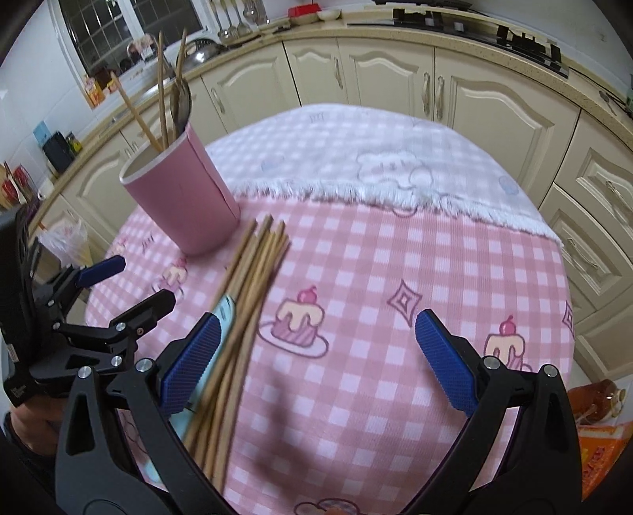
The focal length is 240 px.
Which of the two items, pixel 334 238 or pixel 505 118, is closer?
pixel 334 238

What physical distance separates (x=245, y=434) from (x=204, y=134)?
1.187 m

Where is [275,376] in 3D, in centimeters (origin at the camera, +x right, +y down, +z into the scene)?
(-3.0, 9.2, 15.0)

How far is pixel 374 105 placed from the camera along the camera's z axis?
0.789m

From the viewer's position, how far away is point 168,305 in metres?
0.142

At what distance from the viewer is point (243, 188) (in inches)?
10.40

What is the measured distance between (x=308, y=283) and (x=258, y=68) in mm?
1177

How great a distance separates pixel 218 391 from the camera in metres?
0.145

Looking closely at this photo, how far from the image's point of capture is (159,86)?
0.154 m

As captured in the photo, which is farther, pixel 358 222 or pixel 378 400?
pixel 358 222

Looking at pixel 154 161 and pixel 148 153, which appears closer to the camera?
pixel 154 161

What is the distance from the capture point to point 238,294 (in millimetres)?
190

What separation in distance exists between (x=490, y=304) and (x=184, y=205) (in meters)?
0.252

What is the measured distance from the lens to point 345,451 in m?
0.111

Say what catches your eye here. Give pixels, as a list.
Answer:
- pale blue utensil [221,317]

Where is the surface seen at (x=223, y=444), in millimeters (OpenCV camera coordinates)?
(-68, 143, 121)

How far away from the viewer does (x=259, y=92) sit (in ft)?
3.336

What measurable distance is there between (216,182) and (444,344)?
21.1cm
